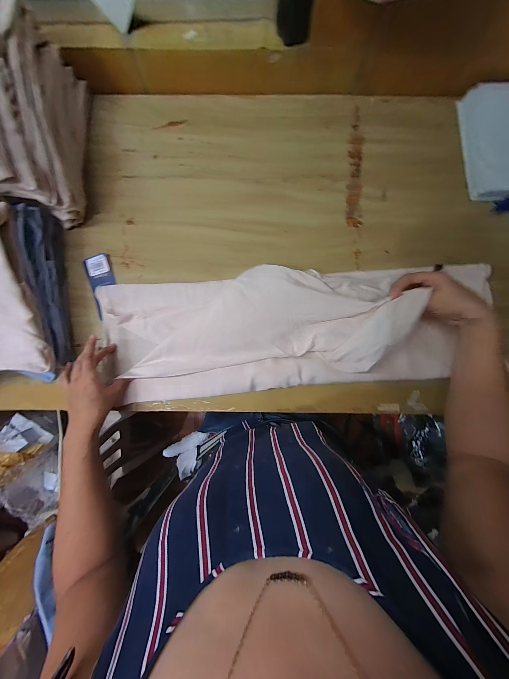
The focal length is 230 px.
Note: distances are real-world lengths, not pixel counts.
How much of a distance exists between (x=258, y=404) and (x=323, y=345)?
0.152m

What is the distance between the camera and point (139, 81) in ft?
1.440

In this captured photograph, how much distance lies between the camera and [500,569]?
0.164m

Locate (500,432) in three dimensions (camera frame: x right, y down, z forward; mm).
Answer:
(290, 109, 275)

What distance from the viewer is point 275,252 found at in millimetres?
441

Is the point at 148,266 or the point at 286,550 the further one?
the point at 148,266

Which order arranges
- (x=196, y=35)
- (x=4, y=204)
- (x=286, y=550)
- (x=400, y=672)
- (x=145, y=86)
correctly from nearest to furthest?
(x=400, y=672) < (x=286, y=550) < (x=4, y=204) < (x=196, y=35) < (x=145, y=86)

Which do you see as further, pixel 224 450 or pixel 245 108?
pixel 245 108

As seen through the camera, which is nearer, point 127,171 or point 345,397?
point 345,397

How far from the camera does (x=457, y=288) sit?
1.038 ft

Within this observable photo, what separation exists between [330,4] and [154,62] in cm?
29.8

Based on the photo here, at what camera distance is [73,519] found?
29.9 centimetres

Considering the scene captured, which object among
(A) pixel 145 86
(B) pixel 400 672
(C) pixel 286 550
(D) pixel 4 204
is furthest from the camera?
(A) pixel 145 86

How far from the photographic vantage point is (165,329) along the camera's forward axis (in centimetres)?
40.4

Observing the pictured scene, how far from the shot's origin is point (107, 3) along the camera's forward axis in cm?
37.2

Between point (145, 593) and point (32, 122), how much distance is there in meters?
0.573

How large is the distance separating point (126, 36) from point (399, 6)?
448 mm

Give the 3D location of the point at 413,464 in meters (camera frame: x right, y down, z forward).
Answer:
(0.478, 0.377, 0.704)

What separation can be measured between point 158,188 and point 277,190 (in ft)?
0.751

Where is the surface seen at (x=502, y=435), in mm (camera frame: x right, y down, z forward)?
(291, 112, 274)

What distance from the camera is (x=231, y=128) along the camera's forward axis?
1.466 feet

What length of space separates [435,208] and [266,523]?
572 millimetres

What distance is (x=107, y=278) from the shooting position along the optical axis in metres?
0.434
